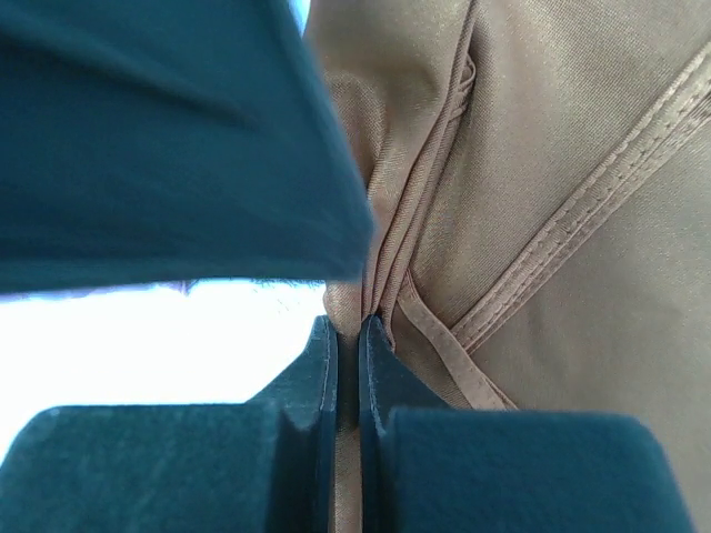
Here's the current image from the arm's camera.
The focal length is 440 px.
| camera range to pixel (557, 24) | 11.7 centimeters. |
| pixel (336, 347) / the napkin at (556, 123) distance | 8.6 centimeters. |
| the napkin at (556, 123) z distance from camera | 12.1 centimeters. |
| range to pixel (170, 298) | 19.7 centimeters. |
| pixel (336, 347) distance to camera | 11.3 centimeters. |
